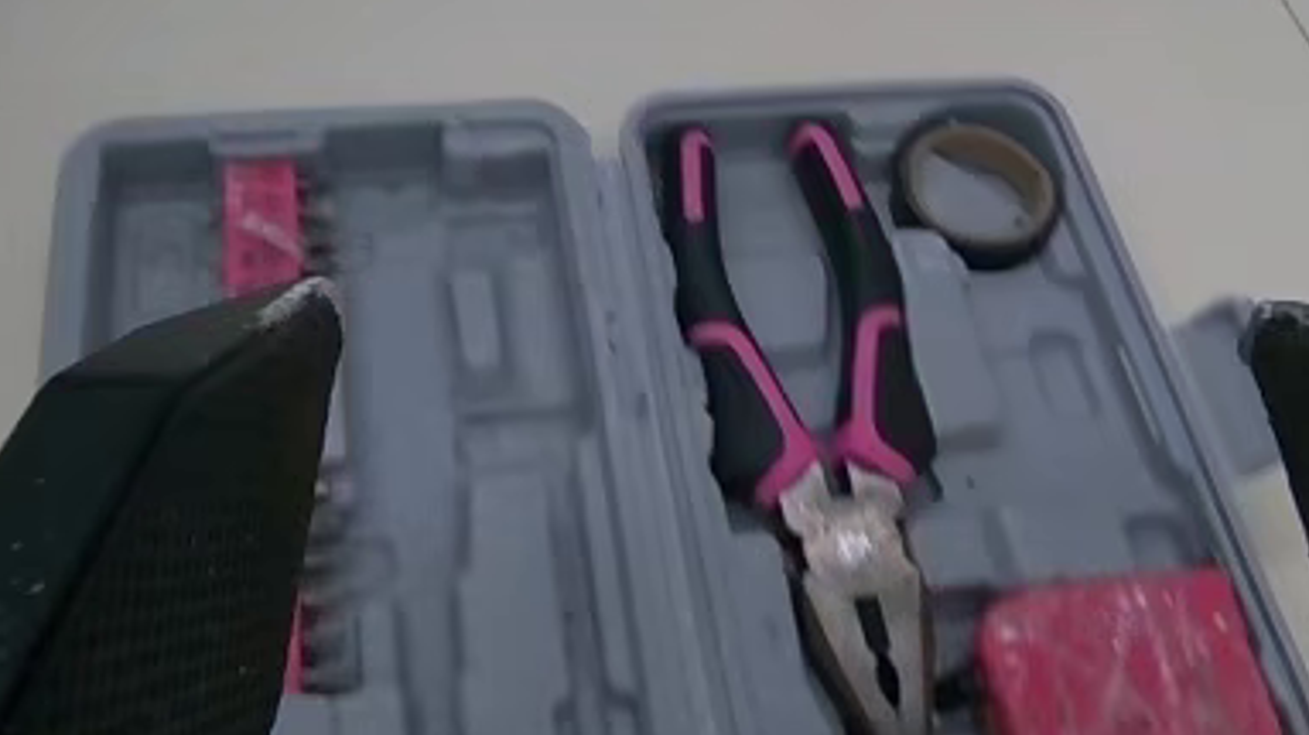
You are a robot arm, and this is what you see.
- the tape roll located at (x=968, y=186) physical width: 1.7 inches
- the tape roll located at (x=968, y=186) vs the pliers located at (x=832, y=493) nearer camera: the pliers
